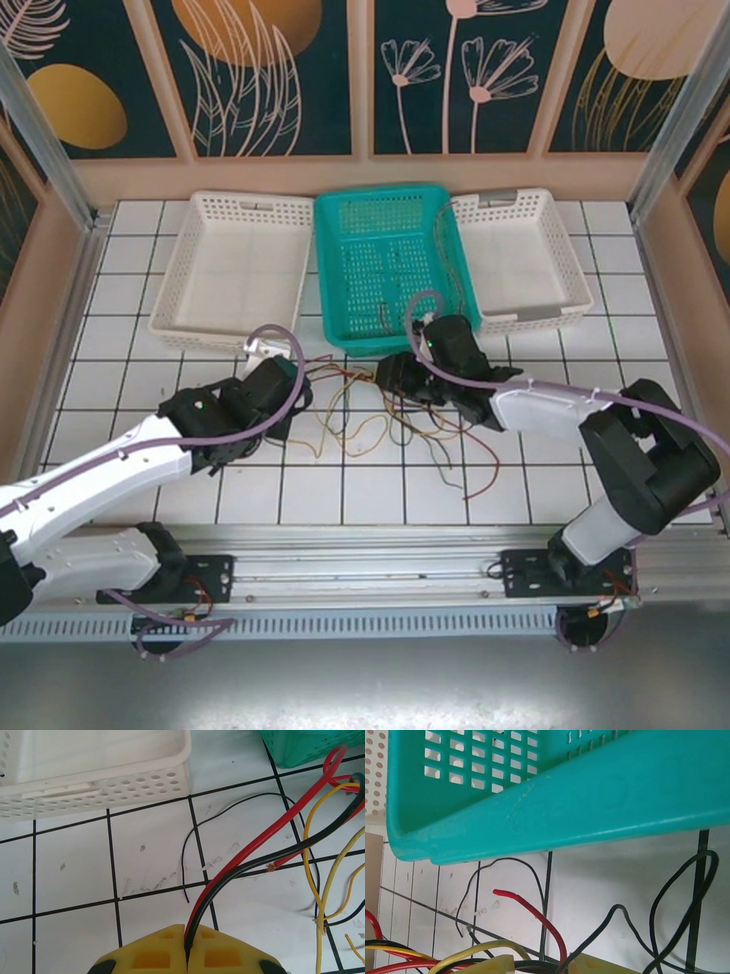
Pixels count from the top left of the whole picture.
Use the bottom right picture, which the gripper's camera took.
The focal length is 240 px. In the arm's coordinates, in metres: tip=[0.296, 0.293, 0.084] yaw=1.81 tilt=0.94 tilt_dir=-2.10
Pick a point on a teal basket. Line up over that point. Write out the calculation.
Teal basket: at (585, 797)
Going straight down, the gripper lands at: (624, 945)
Gap right in the picture ≈ 0.045 m (measured parallel to the ground, though from here the point appears left of the landing spot)
Gap up in the picture ≈ 0.041 m
Picture right, in the arm's axes = (cos(yaw), sin(yaw)) = (cos(1.81), sin(1.81)) = (-0.237, 0.972)
Picture up, in the arm's axes = (-sin(yaw), cos(yaw)) = (-0.972, -0.237)
Move = gap right · picture right + gap up · picture up = 0.045 · (-0.237, 0.972) + 0.041 · (-0.972, -0.237) = (-0.051, 0.034) m
Target = tip + move = (0.296, 0.293) + (-0.051, 0.034) = (0.245, 0.327) m
Length of the move = √((-0.051)² + 0.034²) = 0.061 m
Lined up to begin with (within 0.02 m)? 0.061 ≥ 0.02, so no
